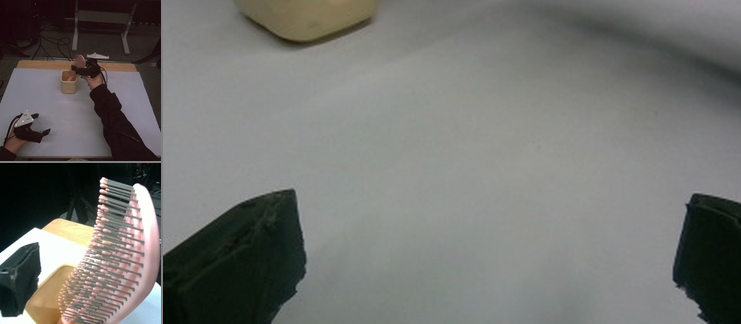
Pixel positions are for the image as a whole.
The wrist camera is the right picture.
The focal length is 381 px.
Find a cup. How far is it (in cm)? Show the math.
Position in the image: (305, 9)
Edges: (242, 12), (375, 12)
Span in the image = 375 - 242 = 133 px
True span ~ 8.8 cm
Distance = focal length * true span / span in the image = 381 * 8.8 / 133 = 25.2 cm
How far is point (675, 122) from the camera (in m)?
0.244
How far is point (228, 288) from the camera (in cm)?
6.2
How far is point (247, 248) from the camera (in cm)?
6.7
